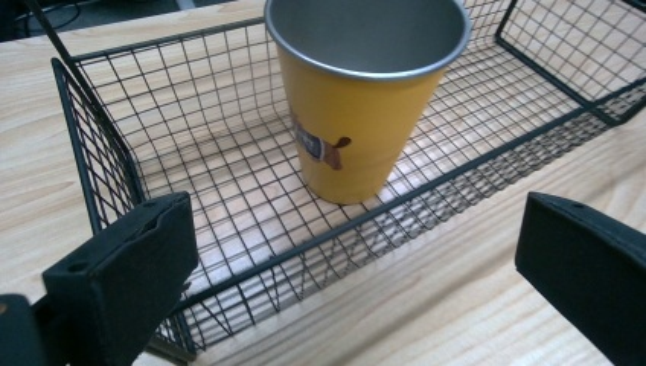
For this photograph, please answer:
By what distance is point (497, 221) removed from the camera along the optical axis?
0.218 meters

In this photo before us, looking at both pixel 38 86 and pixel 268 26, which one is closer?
pixel 268 26

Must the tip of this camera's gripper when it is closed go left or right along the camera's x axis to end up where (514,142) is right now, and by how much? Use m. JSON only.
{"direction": "right", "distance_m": 0.078}

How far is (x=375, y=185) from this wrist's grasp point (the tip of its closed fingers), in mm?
90

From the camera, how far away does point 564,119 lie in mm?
161

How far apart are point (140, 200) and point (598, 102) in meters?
0.262

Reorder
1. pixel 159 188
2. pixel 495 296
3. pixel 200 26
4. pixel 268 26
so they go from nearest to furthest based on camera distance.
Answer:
1. pixel 268 26
2. pixel 495 296
3. pixel 159 188
4. pixel 200 26

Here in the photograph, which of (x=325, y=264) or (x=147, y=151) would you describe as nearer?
(x=325, y=264)

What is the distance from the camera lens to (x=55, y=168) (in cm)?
21.5

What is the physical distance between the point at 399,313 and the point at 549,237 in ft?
0.397

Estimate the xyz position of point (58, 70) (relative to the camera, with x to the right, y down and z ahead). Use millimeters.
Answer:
(-121, -51, 150)

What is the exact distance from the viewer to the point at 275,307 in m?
0.175

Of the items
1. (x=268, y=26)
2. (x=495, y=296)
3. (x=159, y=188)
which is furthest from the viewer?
(x=159, y=188)

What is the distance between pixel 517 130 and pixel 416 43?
0.484 ft

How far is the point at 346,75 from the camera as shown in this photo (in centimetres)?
11.5

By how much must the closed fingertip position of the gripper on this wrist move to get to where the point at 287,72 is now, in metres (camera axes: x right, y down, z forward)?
(-0.024, -0.053, 0.023)

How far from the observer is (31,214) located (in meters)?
0.197

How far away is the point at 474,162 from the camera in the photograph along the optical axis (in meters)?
0.142

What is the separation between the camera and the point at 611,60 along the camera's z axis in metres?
0.338

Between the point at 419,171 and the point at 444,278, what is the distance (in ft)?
0.251

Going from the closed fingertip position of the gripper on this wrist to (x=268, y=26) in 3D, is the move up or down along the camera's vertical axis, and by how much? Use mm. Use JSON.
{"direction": "up", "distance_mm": 68}

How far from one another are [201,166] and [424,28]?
0.523ft

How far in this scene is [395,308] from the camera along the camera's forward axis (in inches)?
7.16

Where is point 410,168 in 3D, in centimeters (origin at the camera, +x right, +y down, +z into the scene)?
(6.2, -1.1, 23.6)

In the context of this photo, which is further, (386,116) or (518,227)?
(518,227)

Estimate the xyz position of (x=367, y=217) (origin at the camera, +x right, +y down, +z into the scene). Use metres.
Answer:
(0.016, 0.012, 0.122)

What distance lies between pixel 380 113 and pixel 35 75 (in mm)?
290
